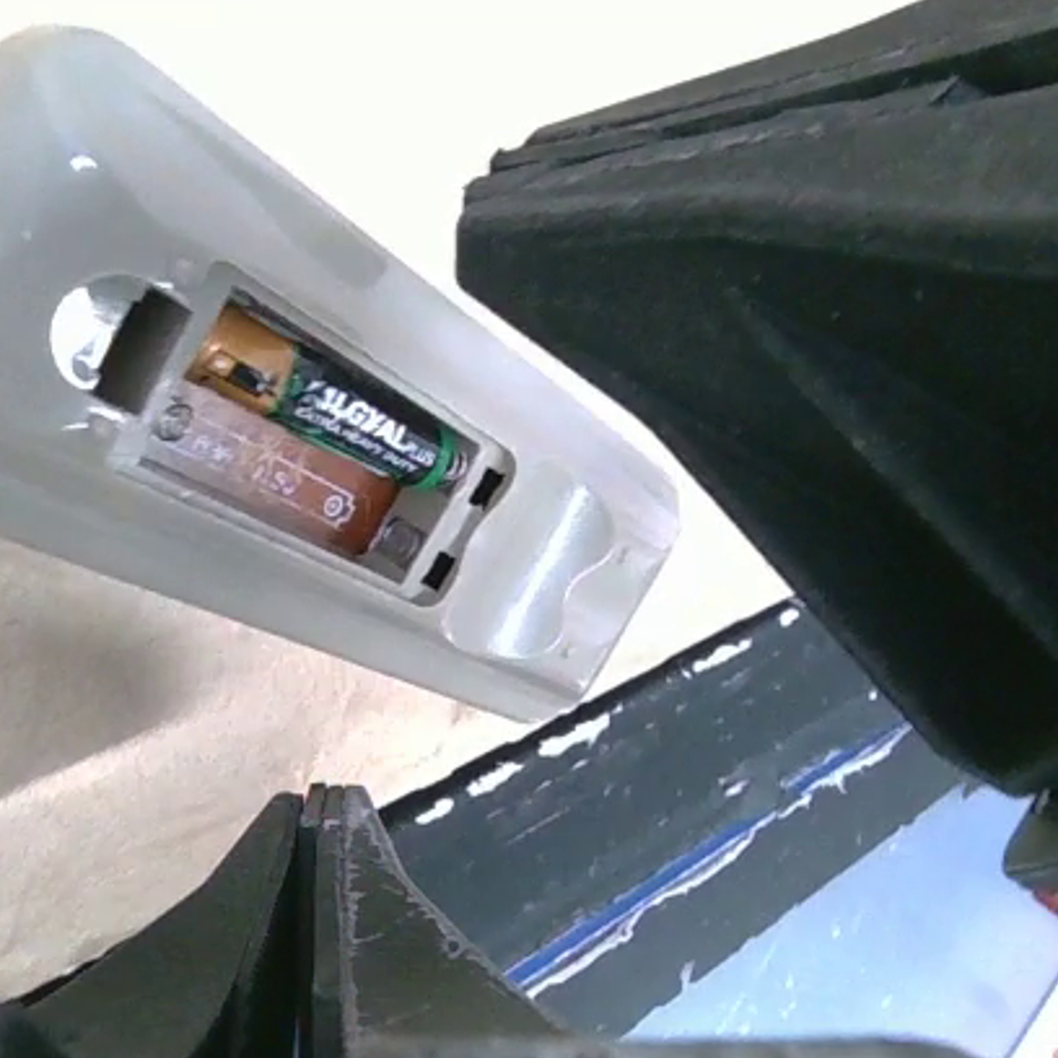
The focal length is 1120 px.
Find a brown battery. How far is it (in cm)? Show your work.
Location: (221, 449)
Edge pixels: (246, 509), (286, 430)
Size in the image = √((286 − 246)² + (509 − 430)²) = 89 px
True size ≈ 1.0 cm
Depth = focal length × true size ÷ size in the image = 1120 × 1.0 ÷ 89 = 12.6 cm
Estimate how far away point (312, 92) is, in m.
0.133
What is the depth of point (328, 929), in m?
0.094
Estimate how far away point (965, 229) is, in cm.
7.1
